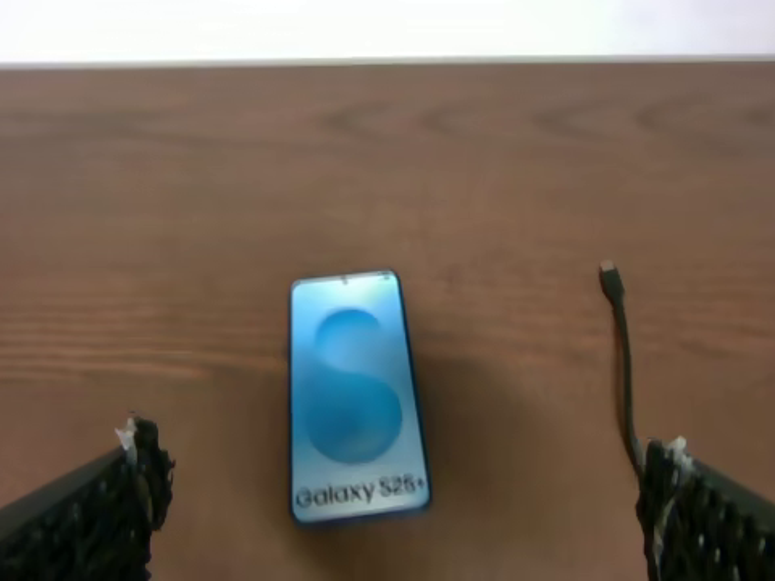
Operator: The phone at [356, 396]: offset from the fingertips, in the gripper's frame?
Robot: left by 0.030 m, then down by 0.118 m, then forward by 0.178 m
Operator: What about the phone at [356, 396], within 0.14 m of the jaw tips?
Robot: nope
